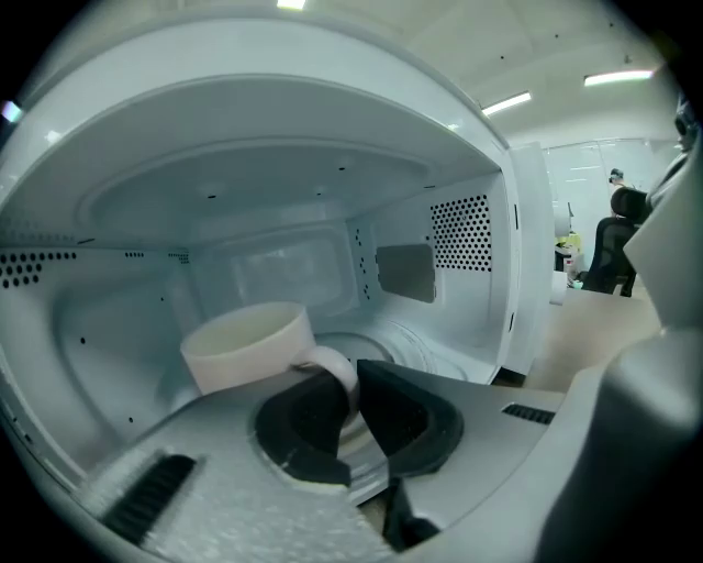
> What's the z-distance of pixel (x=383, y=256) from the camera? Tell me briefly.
The distance between the lens and pixel (x=383, y=256) is 24.4 cm.
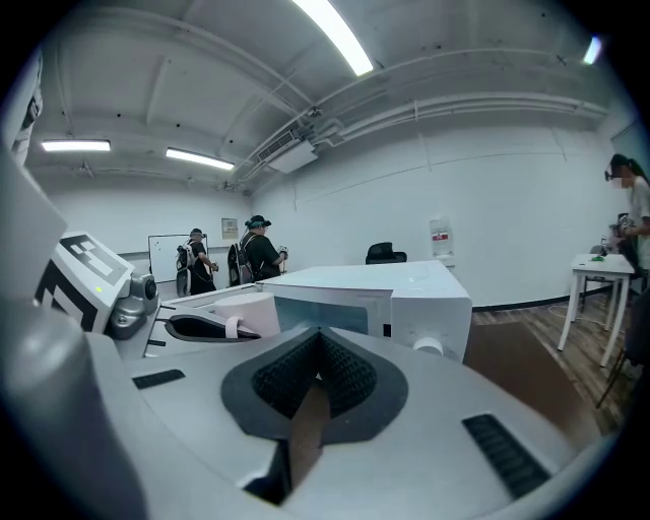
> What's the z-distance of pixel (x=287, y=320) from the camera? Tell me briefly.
The distance between the lens and pixel (x=287, y=320) is 46.5 cm.
